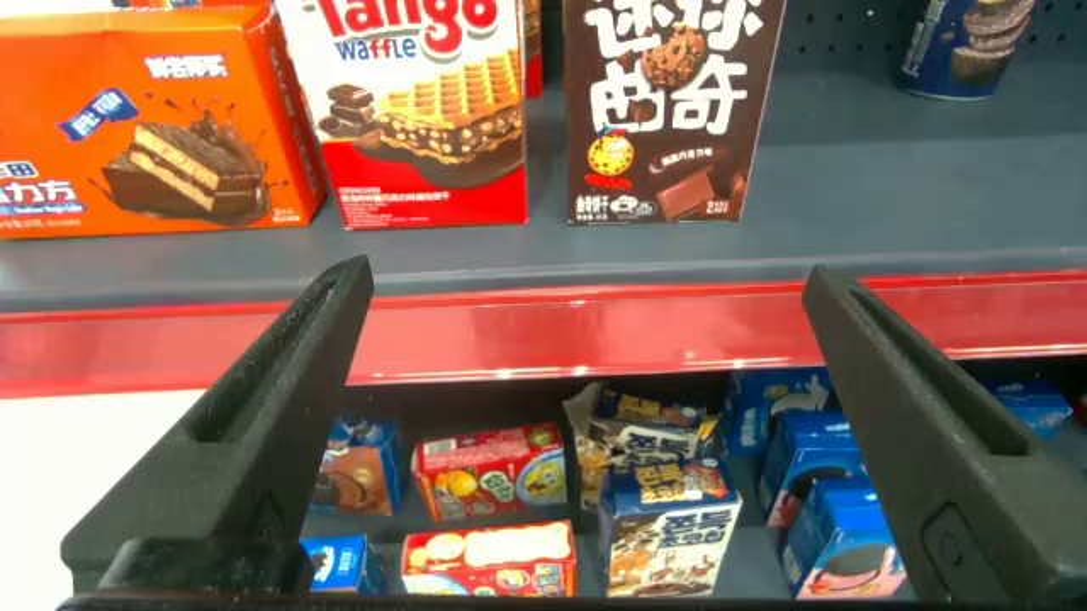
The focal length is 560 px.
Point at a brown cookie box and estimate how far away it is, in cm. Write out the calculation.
Pixel: (671, 102)
Edge pixels: (566, 112), (763, 112)
Apparent size = 763 − 566 = 197 px
Actual size ≈ 8.9 cm
Distance from the camera = focal length × actual size / apparent size = 560 × 8.9 / 197 = 25.3 cm
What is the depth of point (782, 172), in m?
0.335
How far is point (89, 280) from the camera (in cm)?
26.2
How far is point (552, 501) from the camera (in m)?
0.587
